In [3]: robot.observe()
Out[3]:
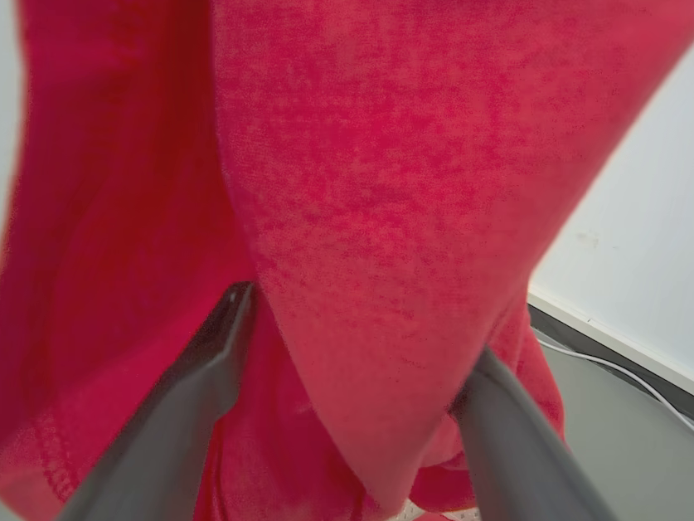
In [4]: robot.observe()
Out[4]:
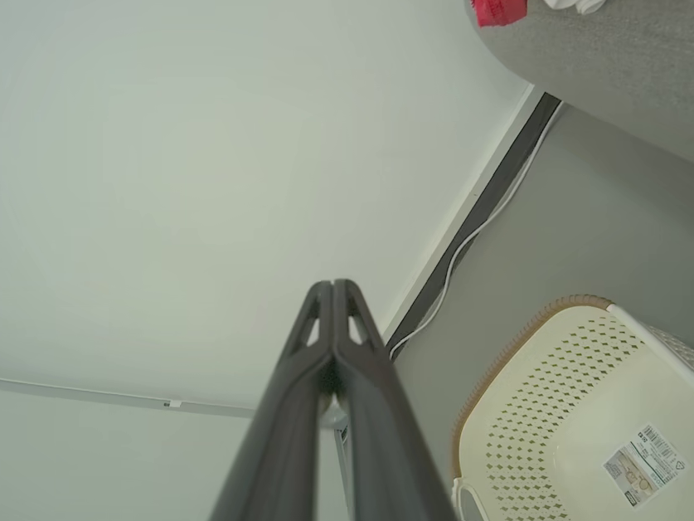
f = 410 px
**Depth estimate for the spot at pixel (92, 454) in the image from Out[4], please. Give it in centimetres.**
69.9 centimeters

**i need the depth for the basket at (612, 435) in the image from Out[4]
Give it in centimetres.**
44.7 centimeters

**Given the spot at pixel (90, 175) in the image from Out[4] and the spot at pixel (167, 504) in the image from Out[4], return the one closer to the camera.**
the spot at pixel (90, 175) in the image from Out[4]

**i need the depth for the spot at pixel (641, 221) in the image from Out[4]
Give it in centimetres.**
47.3 centimeters

